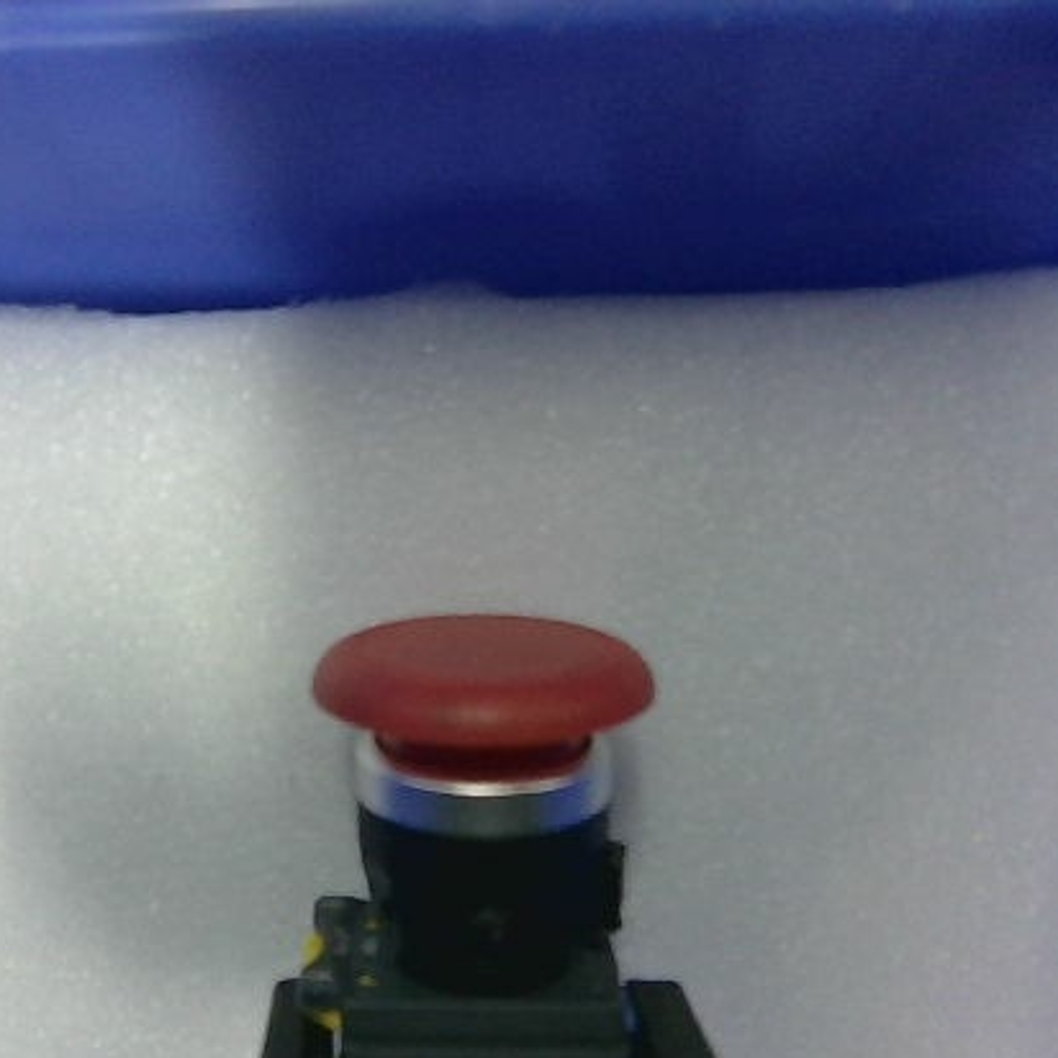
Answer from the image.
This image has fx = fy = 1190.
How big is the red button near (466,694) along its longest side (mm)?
I'd put the red button near (466,694) at 38mm.

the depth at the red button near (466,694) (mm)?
The depth is 126mm.

